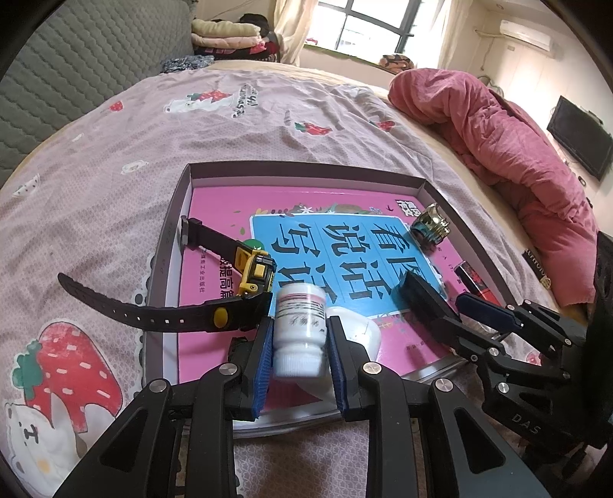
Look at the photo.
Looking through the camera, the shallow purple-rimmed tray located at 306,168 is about 24.3 cm away.
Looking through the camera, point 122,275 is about 14.3 cm away.
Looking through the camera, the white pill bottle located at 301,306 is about 10.5 cm away.
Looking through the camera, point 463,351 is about 12.8 cm away.
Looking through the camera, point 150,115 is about 32.2 cm away.
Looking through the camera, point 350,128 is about 43.8 cm away.
